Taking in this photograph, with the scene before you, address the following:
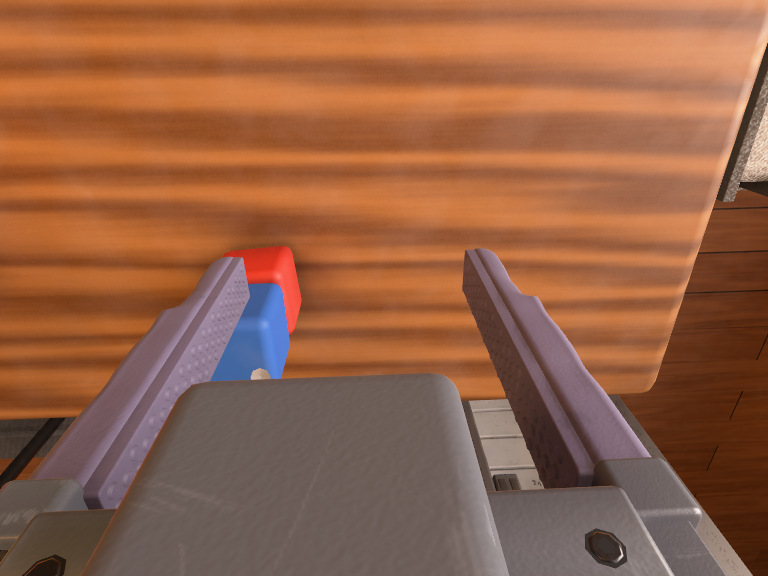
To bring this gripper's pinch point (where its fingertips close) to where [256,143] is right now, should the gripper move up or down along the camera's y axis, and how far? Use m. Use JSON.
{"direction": "up", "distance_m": 0.106}

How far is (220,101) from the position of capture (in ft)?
1.086

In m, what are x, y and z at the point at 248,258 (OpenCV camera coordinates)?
(-0.109, -0.024, 0.360)

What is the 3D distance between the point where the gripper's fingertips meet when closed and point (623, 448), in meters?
0.109

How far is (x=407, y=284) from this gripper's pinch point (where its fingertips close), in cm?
24.1

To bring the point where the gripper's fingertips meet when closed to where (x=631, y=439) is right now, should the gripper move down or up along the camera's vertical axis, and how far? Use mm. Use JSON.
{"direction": "down", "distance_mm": 33}

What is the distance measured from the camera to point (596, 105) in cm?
34.3

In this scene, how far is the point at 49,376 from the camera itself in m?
0.439

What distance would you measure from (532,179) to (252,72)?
9.11 inches

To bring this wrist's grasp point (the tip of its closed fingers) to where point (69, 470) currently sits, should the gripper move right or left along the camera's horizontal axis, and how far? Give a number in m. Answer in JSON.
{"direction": "left", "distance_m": 0.044}

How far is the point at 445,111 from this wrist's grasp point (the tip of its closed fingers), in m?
0.223

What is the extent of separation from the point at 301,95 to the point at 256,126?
0.042 meters

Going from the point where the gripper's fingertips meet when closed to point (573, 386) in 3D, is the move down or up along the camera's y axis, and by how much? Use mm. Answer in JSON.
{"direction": "down", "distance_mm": 27}

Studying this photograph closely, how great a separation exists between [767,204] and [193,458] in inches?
63.04

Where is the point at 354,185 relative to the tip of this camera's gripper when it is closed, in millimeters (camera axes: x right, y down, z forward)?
(-13, -78, 196)

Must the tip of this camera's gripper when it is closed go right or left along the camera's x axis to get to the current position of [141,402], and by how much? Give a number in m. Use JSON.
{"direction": "left", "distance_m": 0.041}

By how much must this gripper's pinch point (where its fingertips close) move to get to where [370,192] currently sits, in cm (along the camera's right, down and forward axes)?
(0.0, -7.3, 19.9)

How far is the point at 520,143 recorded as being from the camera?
35.3 centimetres

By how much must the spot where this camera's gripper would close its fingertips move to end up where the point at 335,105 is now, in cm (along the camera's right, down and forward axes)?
(-2.6, -13.1, 16.7)

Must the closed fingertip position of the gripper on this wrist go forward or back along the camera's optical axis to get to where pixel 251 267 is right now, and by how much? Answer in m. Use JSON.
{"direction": "forward", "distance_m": 0.175}
